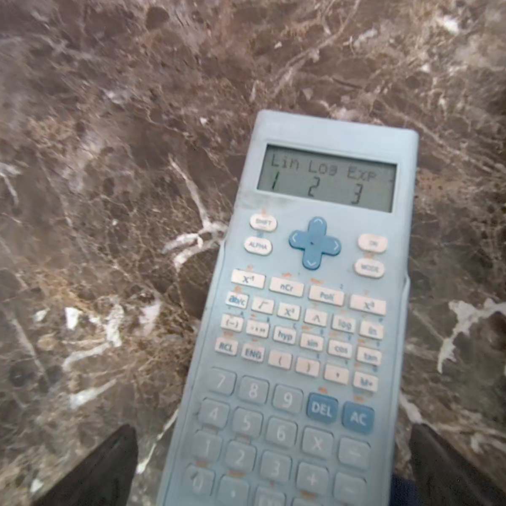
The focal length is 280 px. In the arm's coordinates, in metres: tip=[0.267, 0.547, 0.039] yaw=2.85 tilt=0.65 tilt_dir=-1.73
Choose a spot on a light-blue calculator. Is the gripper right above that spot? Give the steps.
Light-blue calculator: pixel (310, 315)
Going straight down, the gripper lands at: (270, 403)
Offset right in the picture ≈ 0.016 m
Offset up in the picture ≈ 0.031 m
Picture right, in the arm's axes = (cos(yaw), sin(yaw)) = (cos(2.85), sin(2.85)) = (-0.958, 0.287)
Picture up, in the arm's axes = (-sin(yaw), cos(yaw)) = (-0.287, -0.958)
Move = offset right × picture right + offset up × picture up = 0.016 × (-0.958, 0.287) + 0.031 × (-0.287, -0.958) = (-0.024, -0.025) m
New position = tip + move = (0.267, 0.547) + (-0.024, -0.025) = (0.243, 0.522) m
Distance to move = √((-0.024)² + (-0.025)²) = 0.035 m
Lined up (within 0.02 m)? 0.035 ≥ 0.02, so no
